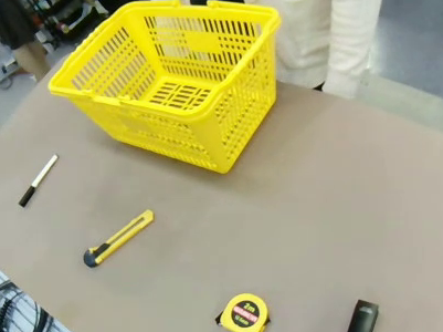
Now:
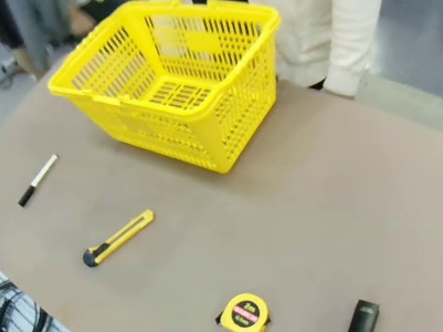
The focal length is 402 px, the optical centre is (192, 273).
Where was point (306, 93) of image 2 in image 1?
[306, 93]
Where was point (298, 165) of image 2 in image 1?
[298, 165]
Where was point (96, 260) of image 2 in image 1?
[96, 260]
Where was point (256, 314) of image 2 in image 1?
[256, 314]
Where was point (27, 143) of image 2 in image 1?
[27, 143]
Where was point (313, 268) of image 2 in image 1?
[312, 268]
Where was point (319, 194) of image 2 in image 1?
[319, 194]
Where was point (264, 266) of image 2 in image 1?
[264, 266]
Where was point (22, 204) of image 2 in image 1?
[23, 204]
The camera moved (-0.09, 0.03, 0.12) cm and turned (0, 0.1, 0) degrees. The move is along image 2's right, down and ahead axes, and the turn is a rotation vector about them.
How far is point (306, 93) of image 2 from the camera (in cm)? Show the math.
In image 1: (306, 93)
Lens distortion: too large to triangulate
Estimated depth ≈ 67.0 cm
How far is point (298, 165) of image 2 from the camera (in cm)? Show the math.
In image 1: (298, 165)
Lens distortion: too large to triangulate
Estimated depth ≈ 62.0 cm
